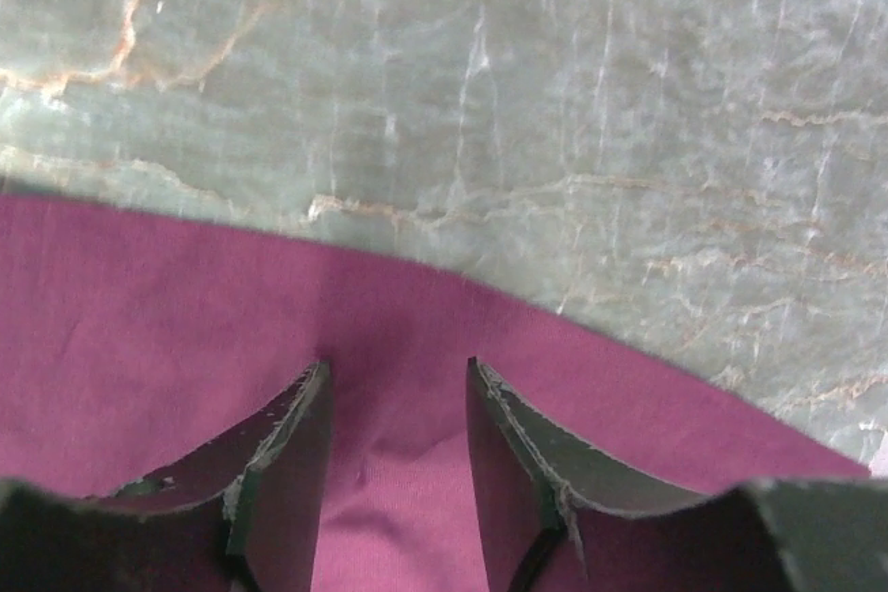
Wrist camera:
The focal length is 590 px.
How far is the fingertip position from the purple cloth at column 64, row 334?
Looks like 0.079 metres.
